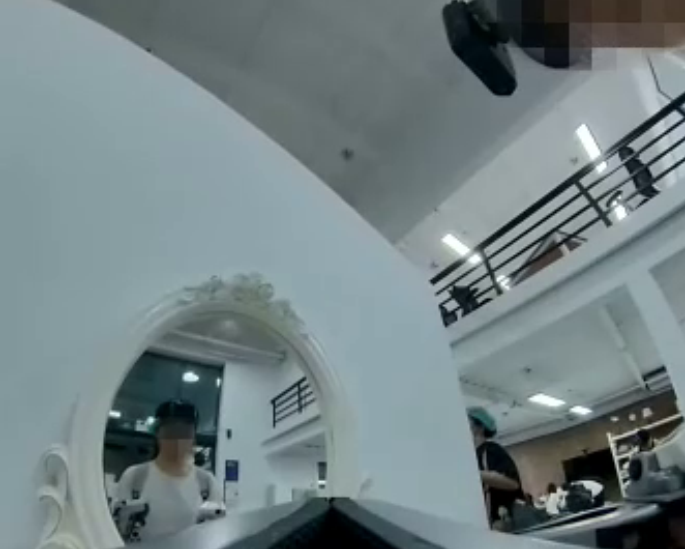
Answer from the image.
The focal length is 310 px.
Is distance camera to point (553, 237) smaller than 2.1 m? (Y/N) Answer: N
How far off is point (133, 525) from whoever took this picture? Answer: 0.32 m.
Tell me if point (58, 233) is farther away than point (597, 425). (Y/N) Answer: N
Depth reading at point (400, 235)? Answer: It's 5.14 m away.
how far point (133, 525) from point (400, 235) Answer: Looks like 5.09 m.
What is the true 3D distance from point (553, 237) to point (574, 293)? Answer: Roughly 0.84 m in a straight line.
